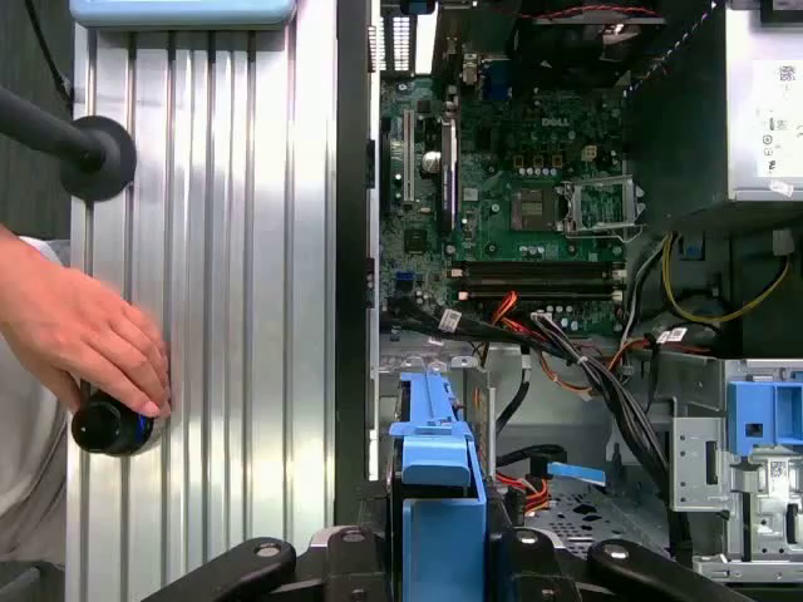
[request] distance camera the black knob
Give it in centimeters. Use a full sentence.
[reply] The estimated depth of the black knob from the camera is 43.0cm.
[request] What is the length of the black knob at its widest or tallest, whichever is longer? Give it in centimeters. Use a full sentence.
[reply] Physically, the black knob is about 6.5cm in length.
